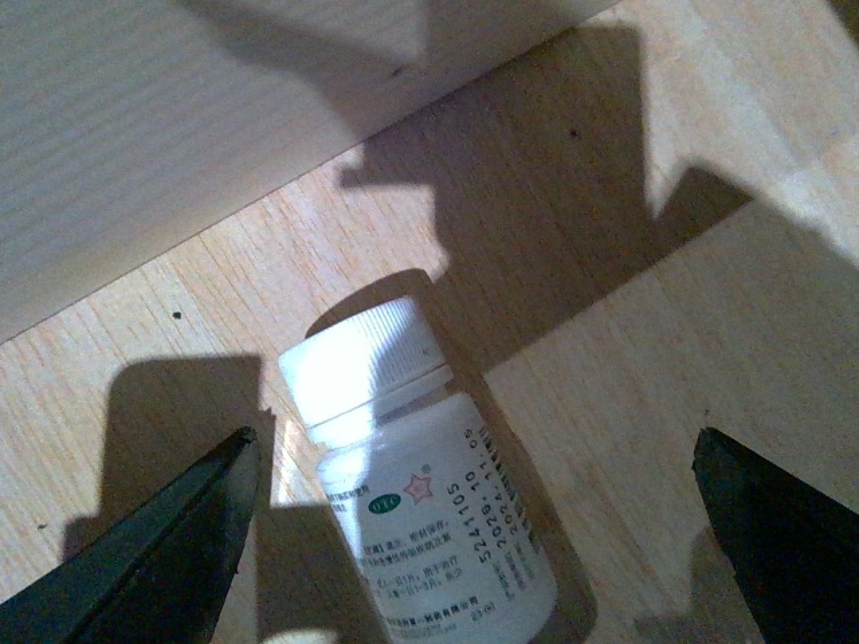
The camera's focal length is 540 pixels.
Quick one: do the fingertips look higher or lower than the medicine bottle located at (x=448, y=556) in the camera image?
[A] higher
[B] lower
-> [A]
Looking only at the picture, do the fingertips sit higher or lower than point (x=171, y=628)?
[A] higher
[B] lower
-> [A]
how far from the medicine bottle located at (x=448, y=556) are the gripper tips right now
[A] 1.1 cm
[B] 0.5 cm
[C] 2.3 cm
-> [C]
